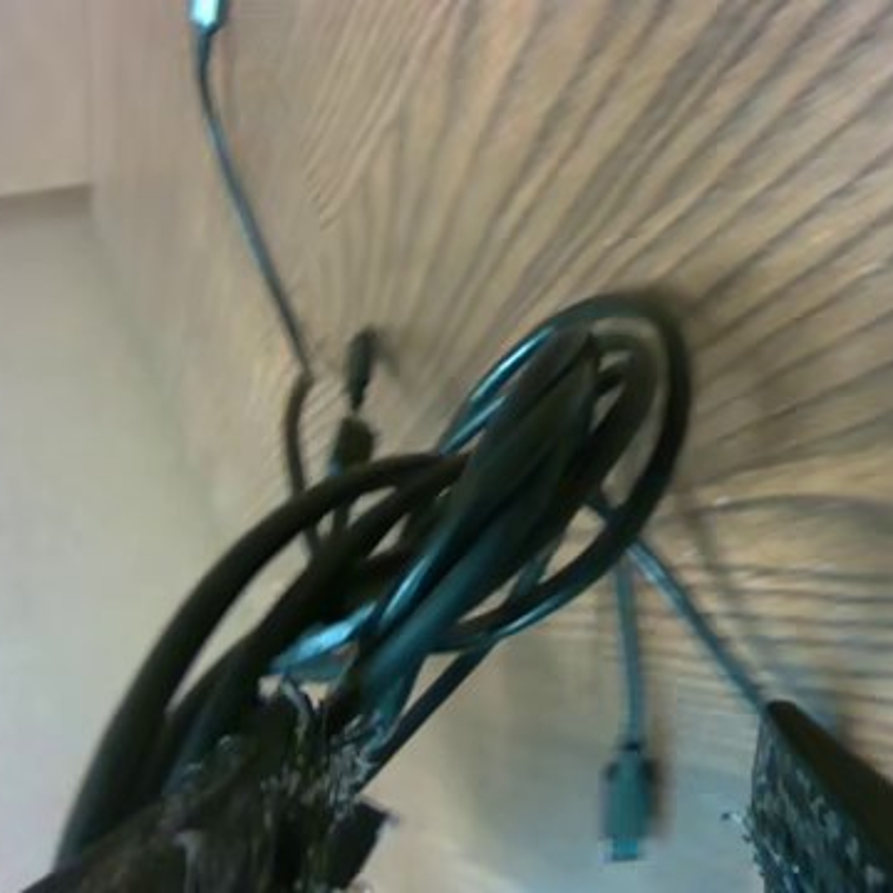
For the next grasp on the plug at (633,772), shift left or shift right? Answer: Right
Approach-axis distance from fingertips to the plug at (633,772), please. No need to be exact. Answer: 4in
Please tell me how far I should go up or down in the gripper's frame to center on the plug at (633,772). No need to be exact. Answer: 4in down
